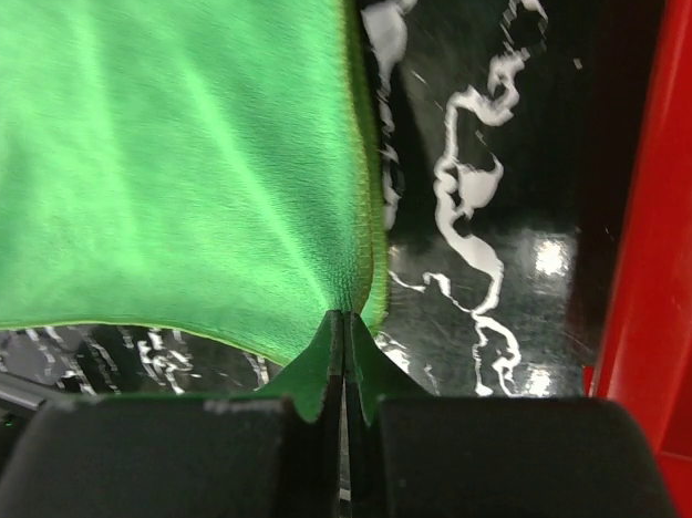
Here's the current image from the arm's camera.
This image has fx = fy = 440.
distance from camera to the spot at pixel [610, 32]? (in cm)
~12.3 cm.
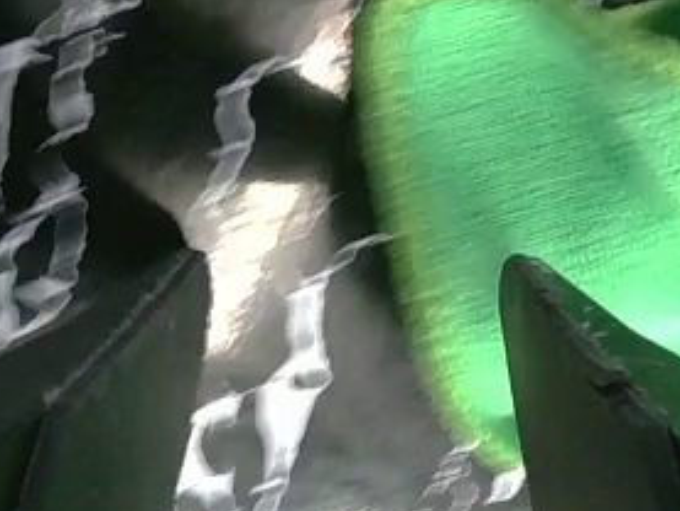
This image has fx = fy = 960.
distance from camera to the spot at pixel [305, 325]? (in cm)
~17.1 cm.
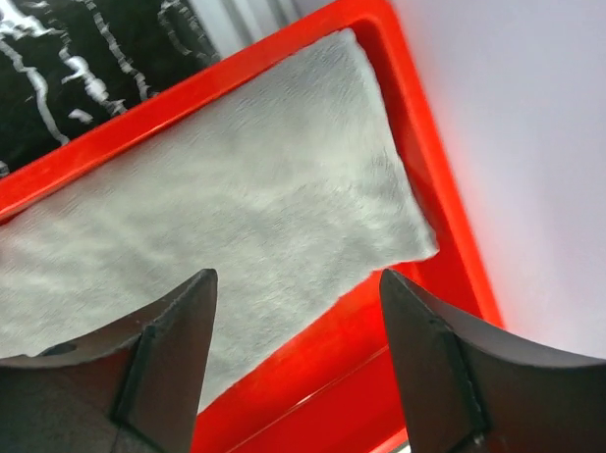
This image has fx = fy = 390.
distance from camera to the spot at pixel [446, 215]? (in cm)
~24.7 cm.
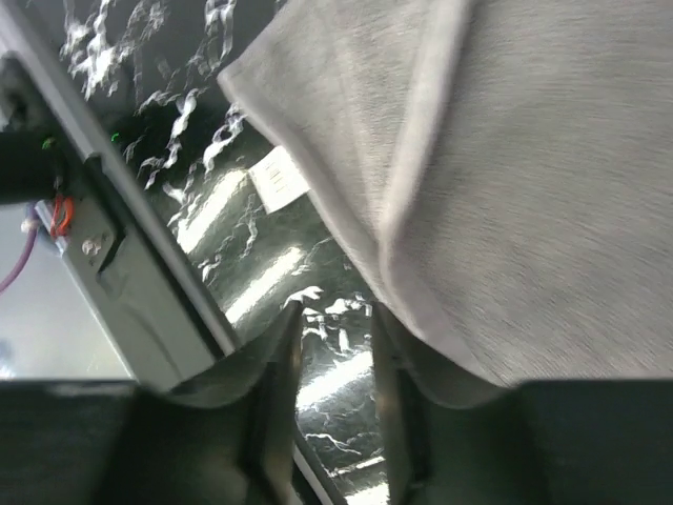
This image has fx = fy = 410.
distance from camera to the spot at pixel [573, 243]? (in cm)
~15.8 cm.
